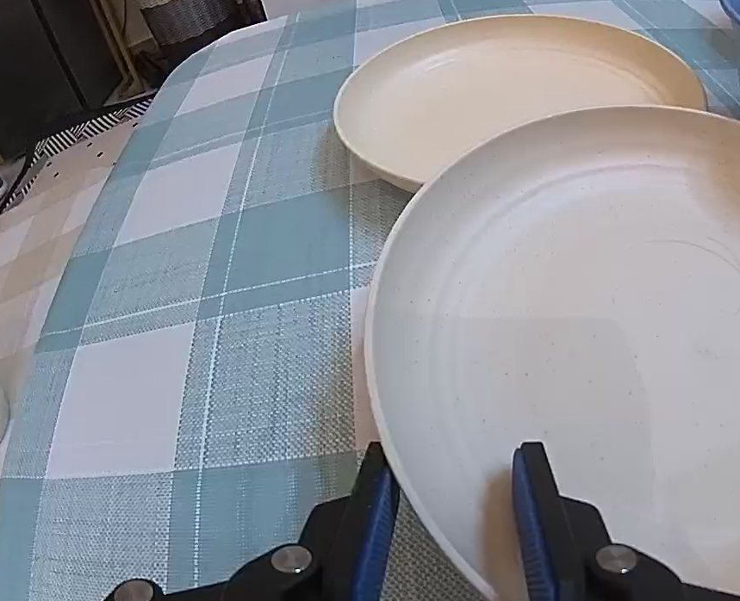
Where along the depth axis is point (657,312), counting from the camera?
15.6 centimeters or so.
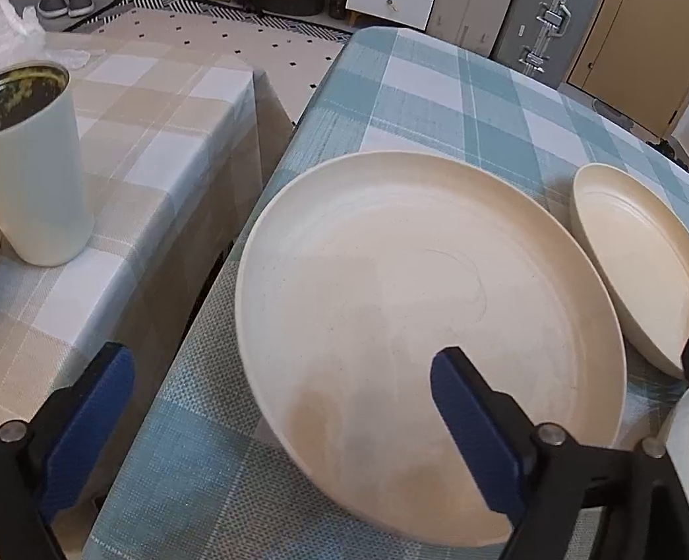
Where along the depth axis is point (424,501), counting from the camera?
13.9 centimeters or so.
